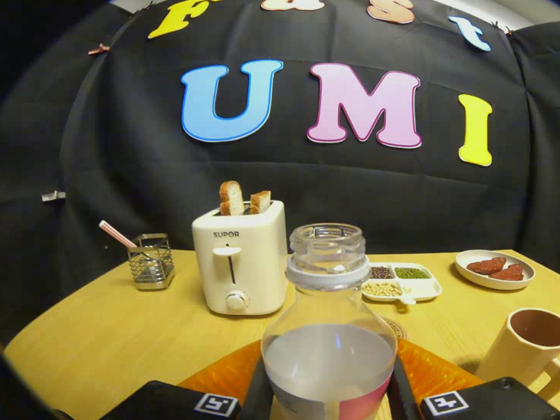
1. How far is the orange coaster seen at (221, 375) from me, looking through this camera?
8.8 cm
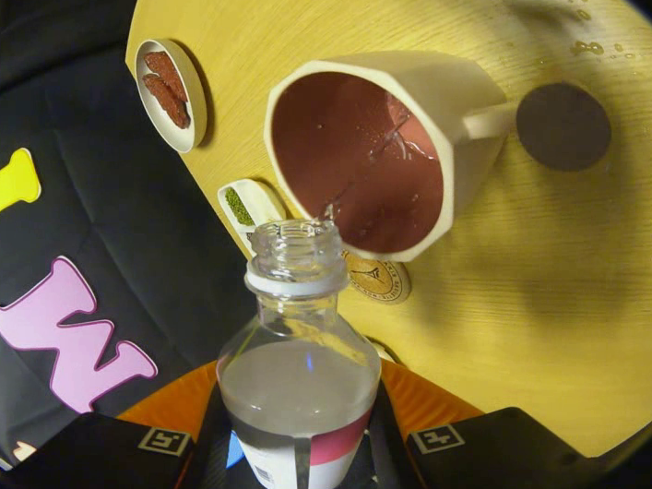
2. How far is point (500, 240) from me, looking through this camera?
20.2 cm
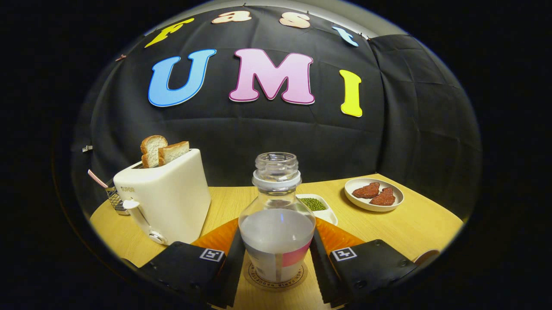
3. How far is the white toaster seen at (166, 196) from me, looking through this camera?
13.4 cm
